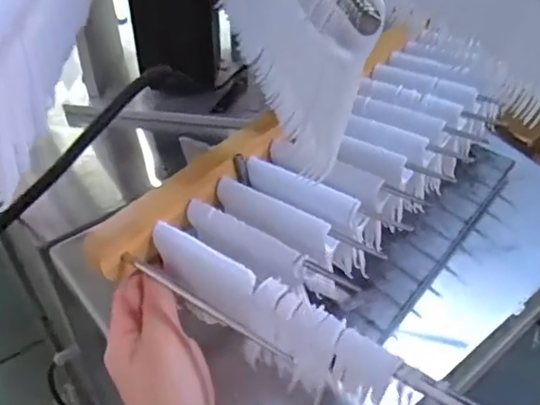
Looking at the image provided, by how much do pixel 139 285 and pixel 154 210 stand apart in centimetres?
4.8

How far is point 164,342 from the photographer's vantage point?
11.86 inches

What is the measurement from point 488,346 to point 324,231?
1.041m

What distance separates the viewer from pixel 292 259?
31.5 centimetres

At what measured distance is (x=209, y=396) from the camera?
0.298m

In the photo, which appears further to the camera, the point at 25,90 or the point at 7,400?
the point at 7,400

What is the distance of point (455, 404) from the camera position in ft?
0.742

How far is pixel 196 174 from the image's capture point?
1.212 feet

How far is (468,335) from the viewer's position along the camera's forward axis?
0.450m

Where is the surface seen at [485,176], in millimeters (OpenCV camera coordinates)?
(220, -26, 545)

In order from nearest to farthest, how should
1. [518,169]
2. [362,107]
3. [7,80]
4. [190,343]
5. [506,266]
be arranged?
[7,80]
[190,343]
[362,107]
[506,266]
[518,169]

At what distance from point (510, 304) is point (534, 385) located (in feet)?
4.357

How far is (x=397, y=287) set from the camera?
450 millimetres

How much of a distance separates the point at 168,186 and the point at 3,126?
7.36 inches

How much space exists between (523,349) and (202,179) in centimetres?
152.4

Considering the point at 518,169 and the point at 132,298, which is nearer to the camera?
the point at 132,298

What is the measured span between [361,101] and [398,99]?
0.033 metres

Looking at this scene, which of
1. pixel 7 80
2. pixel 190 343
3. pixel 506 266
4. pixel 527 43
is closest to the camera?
pixel 7 80

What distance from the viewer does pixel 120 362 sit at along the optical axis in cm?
30.6

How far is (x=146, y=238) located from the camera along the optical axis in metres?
0.343

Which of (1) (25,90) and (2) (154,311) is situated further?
(2) (154,311)

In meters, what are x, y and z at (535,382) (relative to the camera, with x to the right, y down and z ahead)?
(0.787, 0.534, 1.571)

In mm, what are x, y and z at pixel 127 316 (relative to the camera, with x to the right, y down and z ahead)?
(-85, 68, 330)
